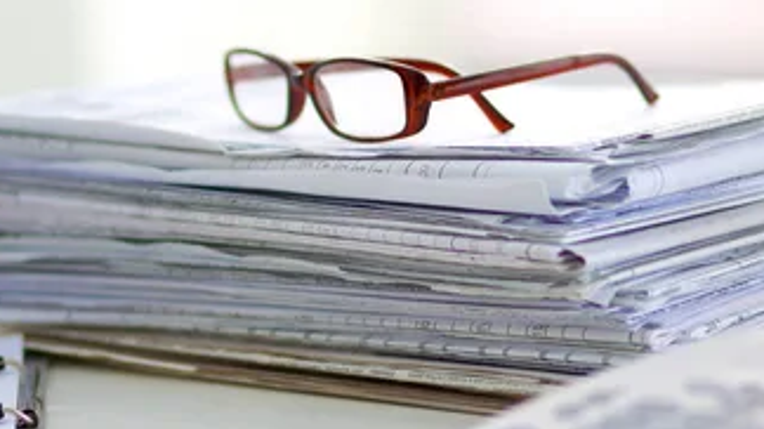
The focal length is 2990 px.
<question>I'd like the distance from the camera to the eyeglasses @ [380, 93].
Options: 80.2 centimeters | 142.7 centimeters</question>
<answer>142.7 centimeters</answer>
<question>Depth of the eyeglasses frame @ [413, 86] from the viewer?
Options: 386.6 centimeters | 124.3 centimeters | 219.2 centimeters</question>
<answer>124.3 centimeters</answer>
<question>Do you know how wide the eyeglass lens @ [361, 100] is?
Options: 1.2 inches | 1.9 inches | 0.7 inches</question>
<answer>1.9 inches</answer>
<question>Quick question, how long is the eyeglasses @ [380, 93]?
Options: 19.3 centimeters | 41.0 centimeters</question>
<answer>19.3 centimeters</answer>
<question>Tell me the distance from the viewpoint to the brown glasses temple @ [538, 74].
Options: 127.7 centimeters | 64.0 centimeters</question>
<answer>127.7 centimeters</answer>
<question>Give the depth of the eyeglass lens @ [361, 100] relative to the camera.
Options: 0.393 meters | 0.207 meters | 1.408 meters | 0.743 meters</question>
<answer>1.408 meters</answer>
